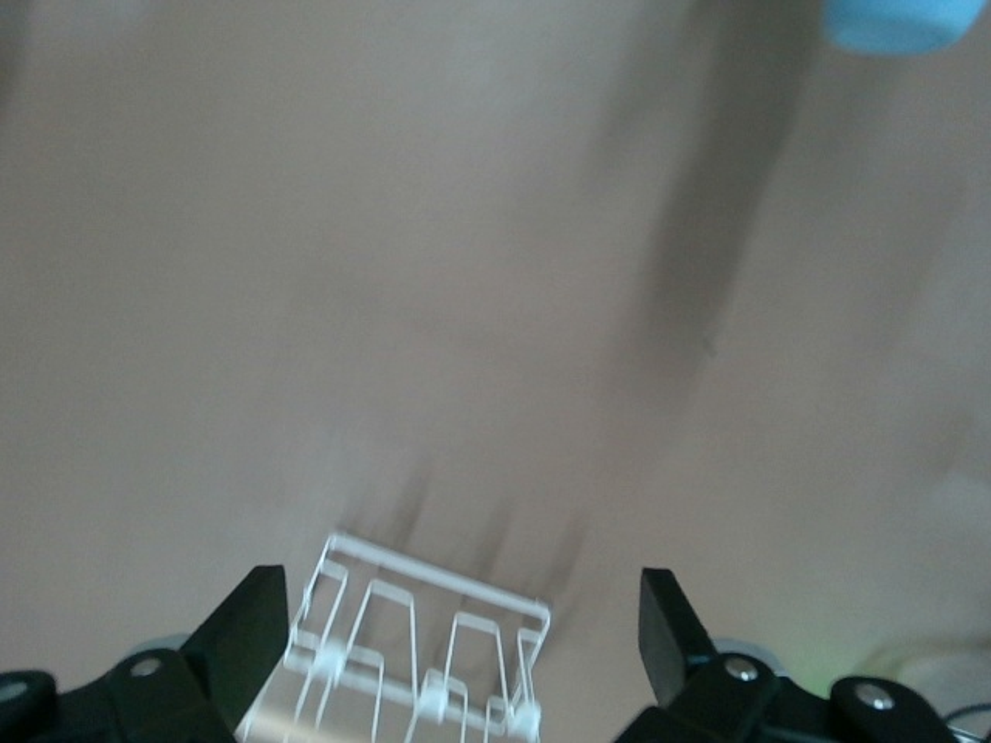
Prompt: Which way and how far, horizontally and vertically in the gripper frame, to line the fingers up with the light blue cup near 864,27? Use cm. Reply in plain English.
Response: In the gripper frame, pointing the fingers straight at the light blue cup near 864,27 calls for a shift of 16.3 centimeters right and 20.1 centimeters up.

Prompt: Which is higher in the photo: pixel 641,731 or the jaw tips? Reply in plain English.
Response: The jaw tips are higher in the photo.

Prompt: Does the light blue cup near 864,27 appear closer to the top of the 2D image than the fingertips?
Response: Yes.

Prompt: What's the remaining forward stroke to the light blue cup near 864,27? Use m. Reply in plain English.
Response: The forward offset of the light blue cup near 864,27 from the gripper's fingertips along the approach axis is 0.104 meters.

